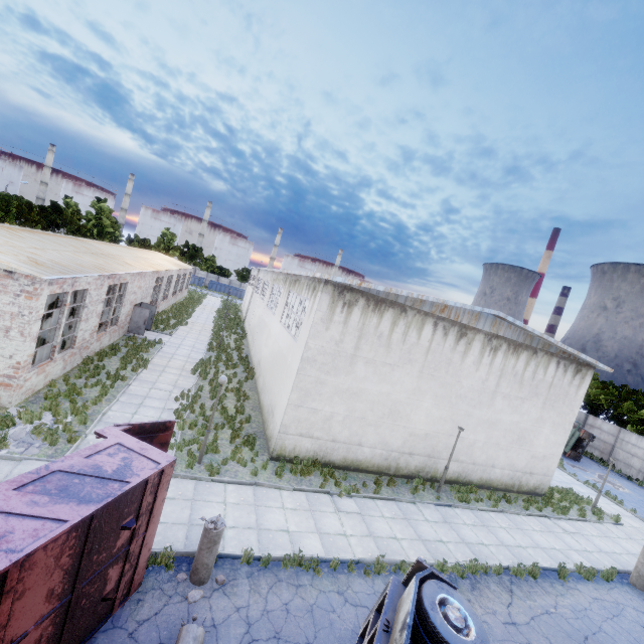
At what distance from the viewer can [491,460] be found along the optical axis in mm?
16984

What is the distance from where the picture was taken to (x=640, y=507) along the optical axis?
21.7m

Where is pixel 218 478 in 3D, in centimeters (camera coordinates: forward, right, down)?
(1131, -362, 550)

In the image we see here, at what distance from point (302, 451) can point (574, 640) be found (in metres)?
10.1

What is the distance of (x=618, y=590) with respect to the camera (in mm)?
12227

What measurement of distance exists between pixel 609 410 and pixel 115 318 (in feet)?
159

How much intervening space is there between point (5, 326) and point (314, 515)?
1277 cm

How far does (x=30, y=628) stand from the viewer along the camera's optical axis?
4586 mm

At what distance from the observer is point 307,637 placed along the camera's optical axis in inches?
283

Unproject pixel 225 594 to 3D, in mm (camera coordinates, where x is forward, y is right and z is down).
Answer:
(7582, -2263, 6409)

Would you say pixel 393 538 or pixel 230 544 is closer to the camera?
pixel 230 544

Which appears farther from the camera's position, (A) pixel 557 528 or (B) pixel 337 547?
(A) pixel 557 528

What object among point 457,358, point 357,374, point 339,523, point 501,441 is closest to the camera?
point 339,523

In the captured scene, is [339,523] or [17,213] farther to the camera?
[17,213]

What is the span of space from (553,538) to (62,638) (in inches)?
703

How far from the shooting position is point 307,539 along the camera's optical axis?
9.95m

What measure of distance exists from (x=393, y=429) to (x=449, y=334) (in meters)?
5.11

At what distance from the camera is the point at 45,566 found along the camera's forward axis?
4.50m

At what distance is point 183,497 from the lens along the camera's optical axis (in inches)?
399

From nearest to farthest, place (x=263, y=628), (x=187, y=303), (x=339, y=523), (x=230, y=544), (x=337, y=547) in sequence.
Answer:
(x=263, y=628) < (x=230, y=544) < (x=337, y=547) < (x=339, y=523) < (x=187, y=303)

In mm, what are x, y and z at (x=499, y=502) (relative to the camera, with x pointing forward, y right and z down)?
(15422, 8506, 8651)

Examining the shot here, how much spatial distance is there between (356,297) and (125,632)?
11375 millimetres

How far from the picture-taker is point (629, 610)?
37.1 ft
